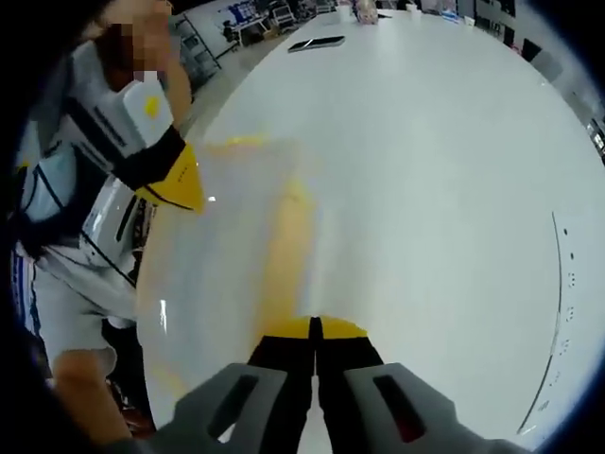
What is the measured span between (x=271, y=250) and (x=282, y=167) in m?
0.097

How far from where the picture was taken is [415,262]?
14.8 centimetres

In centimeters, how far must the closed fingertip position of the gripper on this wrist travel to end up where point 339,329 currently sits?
3.8

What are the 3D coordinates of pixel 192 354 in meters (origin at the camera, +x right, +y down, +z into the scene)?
(-0.143, 0.146, 0.168)

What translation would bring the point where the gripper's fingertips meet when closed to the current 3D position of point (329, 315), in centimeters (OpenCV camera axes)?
(0.2, 1.4, 2.4)

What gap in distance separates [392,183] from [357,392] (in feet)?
0.572

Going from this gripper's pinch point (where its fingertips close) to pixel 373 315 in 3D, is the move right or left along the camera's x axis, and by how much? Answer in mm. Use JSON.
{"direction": "right", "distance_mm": 36}

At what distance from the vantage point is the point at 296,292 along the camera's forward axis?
0.166m

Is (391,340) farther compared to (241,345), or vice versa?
(241,345)

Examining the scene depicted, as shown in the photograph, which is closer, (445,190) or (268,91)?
(445,190)

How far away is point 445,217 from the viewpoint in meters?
0.152

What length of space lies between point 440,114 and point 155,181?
30.6cm

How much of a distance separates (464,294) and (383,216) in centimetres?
10.3

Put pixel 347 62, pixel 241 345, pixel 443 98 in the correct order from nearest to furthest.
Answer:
pixel 241 345 → pixel 443 98 → pixel 347 62

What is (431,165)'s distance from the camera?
0.567 feet

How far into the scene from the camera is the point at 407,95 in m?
0.220

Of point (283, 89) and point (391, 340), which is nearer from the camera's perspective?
point (391, 340)

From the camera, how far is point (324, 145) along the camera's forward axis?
0.217m

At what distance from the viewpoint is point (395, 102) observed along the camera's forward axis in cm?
21.8

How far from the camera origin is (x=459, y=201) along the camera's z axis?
0.500ft

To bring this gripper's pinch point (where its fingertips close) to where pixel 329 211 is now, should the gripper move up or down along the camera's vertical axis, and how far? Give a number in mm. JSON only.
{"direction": "up", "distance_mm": 73}

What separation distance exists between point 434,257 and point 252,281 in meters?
0.165

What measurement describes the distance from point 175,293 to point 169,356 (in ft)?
0.306

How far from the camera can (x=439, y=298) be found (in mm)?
132

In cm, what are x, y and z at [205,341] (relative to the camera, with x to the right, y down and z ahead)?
(-11.8, 12.2, 17.0)

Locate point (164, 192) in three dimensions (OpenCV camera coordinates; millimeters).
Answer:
(-81, -21, 85)

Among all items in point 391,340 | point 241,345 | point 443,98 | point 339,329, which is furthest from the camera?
point 443,98
